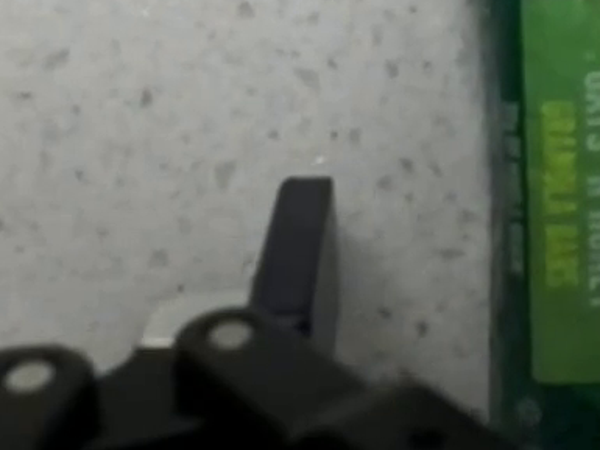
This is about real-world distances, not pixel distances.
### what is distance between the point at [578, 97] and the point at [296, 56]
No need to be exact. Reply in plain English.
Roughly 43mm.

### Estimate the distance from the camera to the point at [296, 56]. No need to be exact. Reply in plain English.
Depth: 167mm.

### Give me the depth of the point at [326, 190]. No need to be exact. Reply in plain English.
Maybe 151mm.

